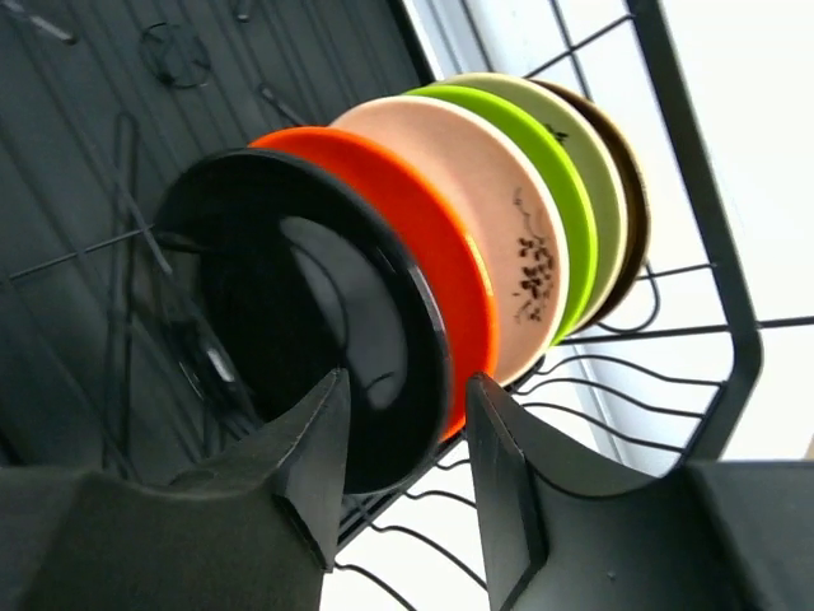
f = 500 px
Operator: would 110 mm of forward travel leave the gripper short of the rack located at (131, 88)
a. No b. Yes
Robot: b.
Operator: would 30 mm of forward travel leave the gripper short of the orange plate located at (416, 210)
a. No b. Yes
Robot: b.
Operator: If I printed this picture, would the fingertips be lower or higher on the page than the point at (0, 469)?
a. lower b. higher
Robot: b.
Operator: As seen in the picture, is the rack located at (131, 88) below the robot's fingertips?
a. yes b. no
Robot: b.
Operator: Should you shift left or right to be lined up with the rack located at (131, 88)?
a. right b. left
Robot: b.
